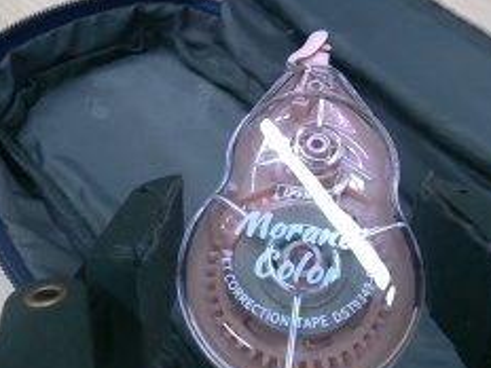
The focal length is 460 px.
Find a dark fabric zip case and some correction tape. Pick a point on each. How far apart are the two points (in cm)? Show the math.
Dark fabric zip case: at (113, 87), depth: about 21.0 cm
Correction tape: at (299, 284), depth: about 7.8 cm
Gap in the image plane: about 9.4 cm
Depth gap = 21.0 - 7.8 = 13.2 cm
Straight-line distance = sqrt(gap in the image plane^2 + depth gap^2) = sqrt(9.4^2 + 13.2^2) = 16.2 cm
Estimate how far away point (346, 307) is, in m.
0.08
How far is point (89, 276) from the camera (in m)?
0.07
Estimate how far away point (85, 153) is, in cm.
18.9
